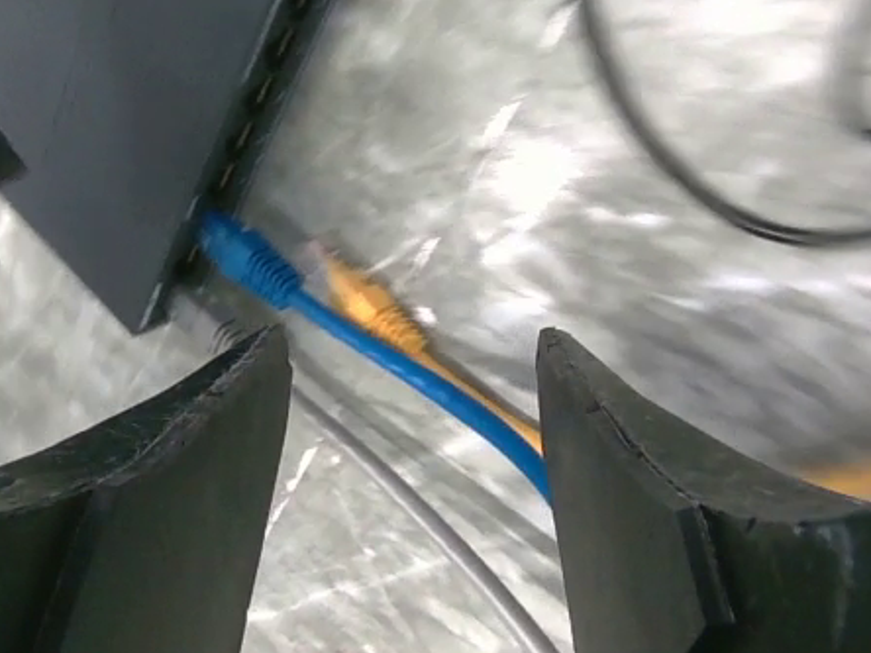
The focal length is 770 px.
The yellow plug near x=358, y=297 is positioned to the gripper's left.
Projected onto the approach axis, the distance from the fingertips to the yellow plug near x=358, y=297 comes to 0.042 meters.
